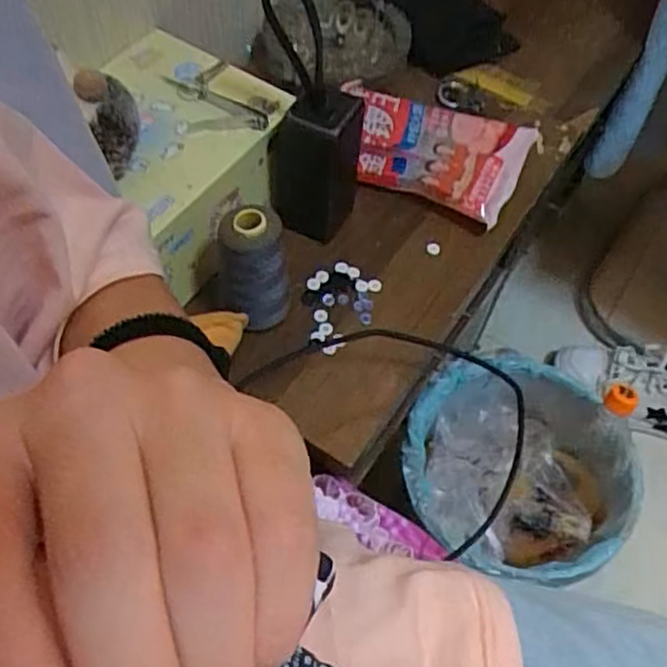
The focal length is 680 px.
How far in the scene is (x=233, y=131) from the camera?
52.9cm

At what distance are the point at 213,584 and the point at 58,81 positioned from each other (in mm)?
308

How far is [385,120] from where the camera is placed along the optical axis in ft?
2.07

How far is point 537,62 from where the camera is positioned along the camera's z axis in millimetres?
791

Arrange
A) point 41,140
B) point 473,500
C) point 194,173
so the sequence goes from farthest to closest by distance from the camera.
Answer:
point 473,500 > point 194,173 > point 41,140

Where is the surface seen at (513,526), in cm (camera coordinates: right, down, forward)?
(19.8, 21.4, 75.5)

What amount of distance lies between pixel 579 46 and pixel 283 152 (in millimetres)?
445

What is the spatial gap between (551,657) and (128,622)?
0.31 m

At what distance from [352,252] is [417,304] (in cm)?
8.4

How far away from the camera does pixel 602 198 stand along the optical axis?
1.27 meters

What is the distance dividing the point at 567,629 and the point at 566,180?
83.1cm

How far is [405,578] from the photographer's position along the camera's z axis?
0.37m

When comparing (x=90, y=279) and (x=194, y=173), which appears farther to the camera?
(x=194, y=173)

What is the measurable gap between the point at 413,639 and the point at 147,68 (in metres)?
0.47

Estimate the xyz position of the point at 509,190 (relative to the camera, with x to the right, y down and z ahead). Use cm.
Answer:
(16.1, -13.1, 62.6)

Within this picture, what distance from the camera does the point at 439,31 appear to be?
76.5 cm

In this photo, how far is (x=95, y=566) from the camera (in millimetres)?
119

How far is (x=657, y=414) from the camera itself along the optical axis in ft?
3.36

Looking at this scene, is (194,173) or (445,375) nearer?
(194,173)

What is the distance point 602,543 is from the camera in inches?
27.45

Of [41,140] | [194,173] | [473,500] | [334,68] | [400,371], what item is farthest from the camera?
[473,500]

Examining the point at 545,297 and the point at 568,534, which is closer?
the point at 568,534

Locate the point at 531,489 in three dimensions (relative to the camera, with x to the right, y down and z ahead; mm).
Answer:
(213, 168, 738)
